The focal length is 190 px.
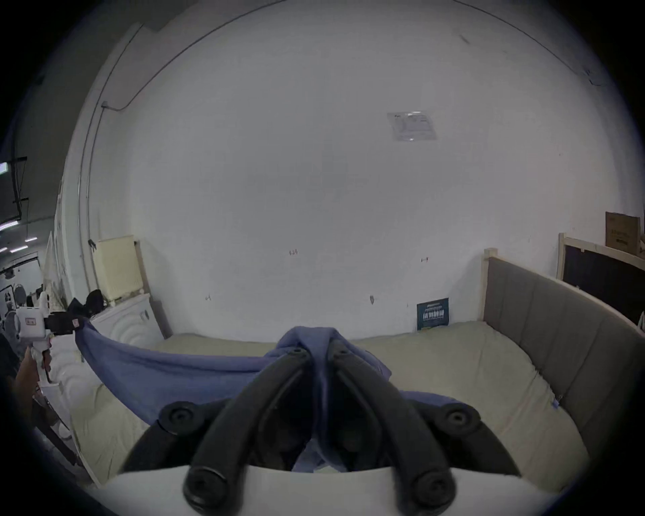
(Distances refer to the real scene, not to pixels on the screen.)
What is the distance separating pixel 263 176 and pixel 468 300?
1221 millimetres

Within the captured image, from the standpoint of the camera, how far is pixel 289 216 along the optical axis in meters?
0.875

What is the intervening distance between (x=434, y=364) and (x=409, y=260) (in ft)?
1.537

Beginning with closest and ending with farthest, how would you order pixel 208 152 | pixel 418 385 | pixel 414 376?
1. pixel 418 385
2. pixel 414 376
3. pixel 208 152

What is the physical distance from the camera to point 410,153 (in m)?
0.726

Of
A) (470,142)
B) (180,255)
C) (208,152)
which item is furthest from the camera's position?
(180,255)

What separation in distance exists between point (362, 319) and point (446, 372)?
480 mm

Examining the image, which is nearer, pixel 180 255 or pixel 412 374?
pixel 412 374

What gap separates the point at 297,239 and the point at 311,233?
0.073 meters

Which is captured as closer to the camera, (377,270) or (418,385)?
(418,385)

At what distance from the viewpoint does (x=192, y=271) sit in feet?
3.441

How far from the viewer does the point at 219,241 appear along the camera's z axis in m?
0.966

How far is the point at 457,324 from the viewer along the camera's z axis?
0.763 meters

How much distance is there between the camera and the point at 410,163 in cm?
73.6

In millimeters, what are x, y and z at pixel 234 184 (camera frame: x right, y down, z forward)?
(-464, -389, 890)

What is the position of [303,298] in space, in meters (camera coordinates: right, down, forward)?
(-0.093, 0.201, 0.938)

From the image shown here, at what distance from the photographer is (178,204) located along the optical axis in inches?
38.58

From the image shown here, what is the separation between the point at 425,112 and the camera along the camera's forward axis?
660 mm

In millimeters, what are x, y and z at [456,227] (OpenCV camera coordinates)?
(631, -144, 750)

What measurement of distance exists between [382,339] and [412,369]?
0.262 m

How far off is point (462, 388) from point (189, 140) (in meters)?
1.820

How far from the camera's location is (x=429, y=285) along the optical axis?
2.707 feet

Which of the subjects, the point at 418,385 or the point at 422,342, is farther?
the point at 422,342
